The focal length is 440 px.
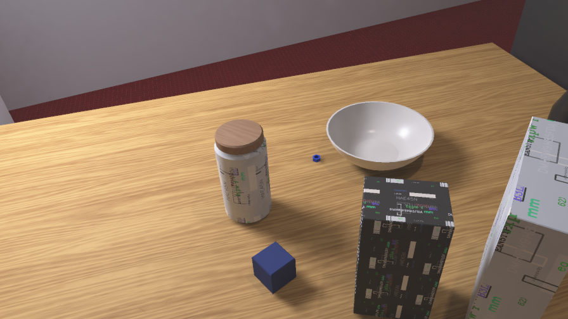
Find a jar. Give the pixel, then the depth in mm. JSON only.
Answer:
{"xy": [243, 169], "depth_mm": 596}

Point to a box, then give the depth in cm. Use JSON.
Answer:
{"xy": [401, 247], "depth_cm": 45.3}

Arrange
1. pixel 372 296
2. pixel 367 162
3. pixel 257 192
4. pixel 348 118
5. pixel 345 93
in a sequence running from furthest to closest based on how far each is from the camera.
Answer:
pixel 345 93 > pixel 348 118 > pixel 367 162 > pixel 257 192 > pixel 372 296

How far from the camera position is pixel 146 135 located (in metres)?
0.860

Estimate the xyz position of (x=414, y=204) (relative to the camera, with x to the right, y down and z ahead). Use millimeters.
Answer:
(132, 46, 449)

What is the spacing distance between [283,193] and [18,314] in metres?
0.394

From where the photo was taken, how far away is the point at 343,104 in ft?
3.005

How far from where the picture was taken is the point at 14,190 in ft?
2.463

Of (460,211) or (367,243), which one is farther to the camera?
(460,211)

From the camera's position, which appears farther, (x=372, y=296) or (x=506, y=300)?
(x=372, y=296)

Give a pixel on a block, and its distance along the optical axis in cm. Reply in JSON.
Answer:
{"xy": [274, 267], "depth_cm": 55.3}

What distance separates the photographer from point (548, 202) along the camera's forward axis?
15.07 inches

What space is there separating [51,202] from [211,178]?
259mm

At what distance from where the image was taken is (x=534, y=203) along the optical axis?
0.382 m

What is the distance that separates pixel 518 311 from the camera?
0.430m

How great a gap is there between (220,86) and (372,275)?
2.329 meters

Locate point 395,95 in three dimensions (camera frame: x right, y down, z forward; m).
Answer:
(0.235, -0.135, 0.934)

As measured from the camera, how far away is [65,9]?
240.7 cm

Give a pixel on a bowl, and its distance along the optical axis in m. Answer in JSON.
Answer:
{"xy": [380, 135], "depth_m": 0.816}

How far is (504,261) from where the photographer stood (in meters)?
0.404

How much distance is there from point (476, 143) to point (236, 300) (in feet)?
1.671
